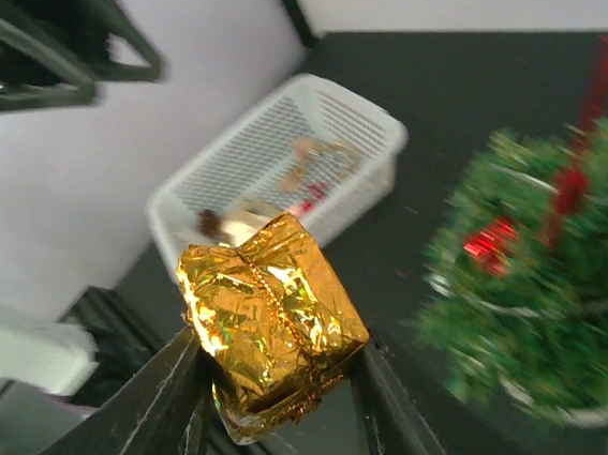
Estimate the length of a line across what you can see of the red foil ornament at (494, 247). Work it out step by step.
Real size ≈ 2.9 cm
Edges: (479, 263), (514, 228)
Apparent size = sqrt((514 - 479)^2 + (263 - 228)^2) = 49 px
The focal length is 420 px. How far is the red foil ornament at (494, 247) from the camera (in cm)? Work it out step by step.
Distance from the camera = focal length * real size / apparent size = 420 * 2.9 / 49 = 24.9 cm
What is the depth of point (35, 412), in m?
0.67
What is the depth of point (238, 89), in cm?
91.3
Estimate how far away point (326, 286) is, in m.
0.09
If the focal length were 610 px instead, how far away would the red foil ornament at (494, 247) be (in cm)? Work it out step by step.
Distance from the camera = focal length * real size / apparent size = 610 * 2.9 / 49 = 36.1 cm
